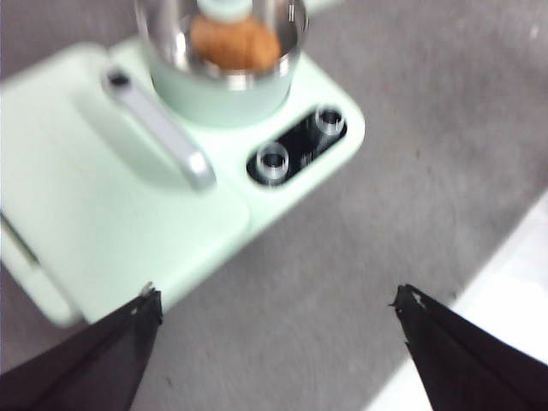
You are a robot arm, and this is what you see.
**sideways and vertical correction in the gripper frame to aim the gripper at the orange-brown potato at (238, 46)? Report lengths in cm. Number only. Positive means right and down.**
[-4.0, -8.3]

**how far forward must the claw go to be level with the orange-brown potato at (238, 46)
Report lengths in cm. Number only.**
28.4

